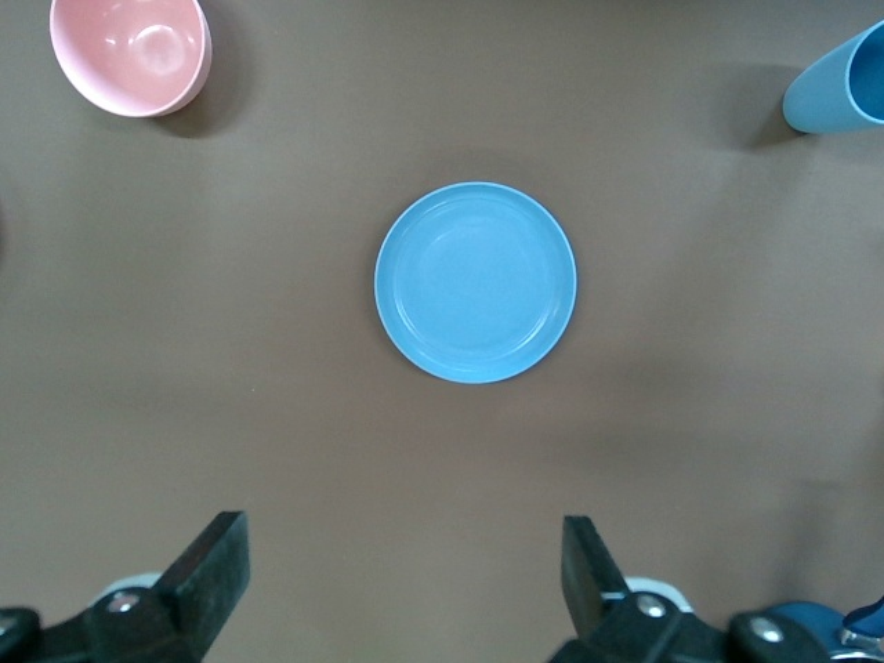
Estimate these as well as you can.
**gripper has to go right for the blue plate at x=477, y=283? Write 1 for yes and 0 for no.**
1

**How much do I need to move up or down, in my own frame, to center the gripper on the blue plate at x=477, y=283? I need it in millimeters. Tell me briefly.**
Approximately 66 mm up.

**Along the line the hand is pointing, how far ahead of the fingertips does the blue plate at x=477, y=283 lie? I need it in millimeters. Tell me briefly.**
Still 389 mm.

